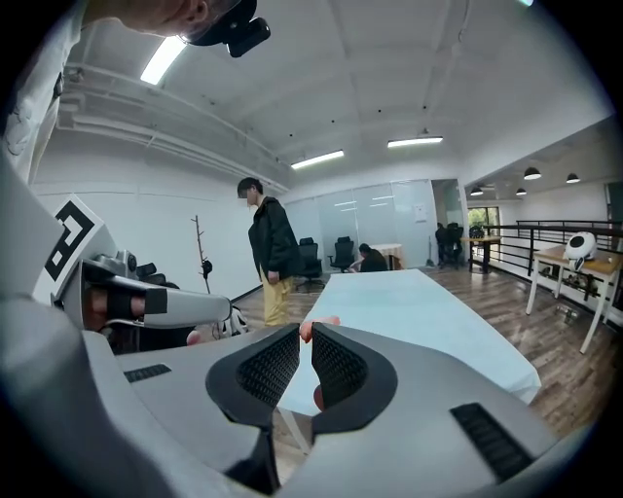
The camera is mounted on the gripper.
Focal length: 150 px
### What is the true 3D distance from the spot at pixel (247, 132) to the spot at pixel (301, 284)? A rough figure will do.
355 cm

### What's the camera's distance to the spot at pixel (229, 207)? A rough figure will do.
276 cm

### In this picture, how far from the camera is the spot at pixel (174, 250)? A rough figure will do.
177 cm

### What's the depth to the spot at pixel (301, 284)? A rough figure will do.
332 cm

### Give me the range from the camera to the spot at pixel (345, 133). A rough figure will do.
285 cm

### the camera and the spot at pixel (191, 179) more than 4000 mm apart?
no

